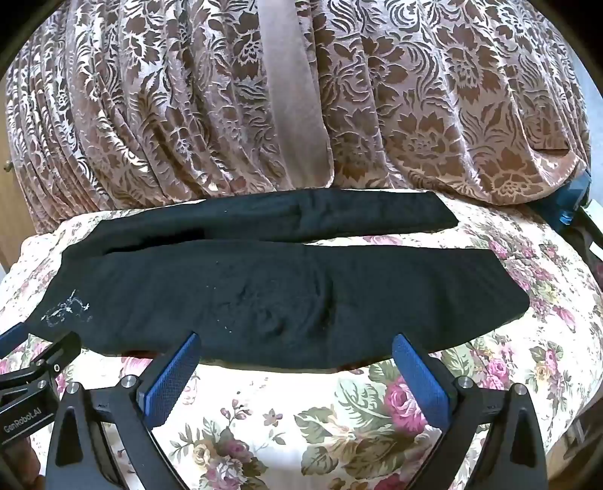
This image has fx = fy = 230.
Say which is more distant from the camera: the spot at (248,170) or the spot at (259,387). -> spot at (248,170)
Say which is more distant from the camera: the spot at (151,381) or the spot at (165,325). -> spot at (165,325)
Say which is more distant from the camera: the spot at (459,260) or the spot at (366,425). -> spot at (459,260)
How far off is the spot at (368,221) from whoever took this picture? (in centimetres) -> 36.8
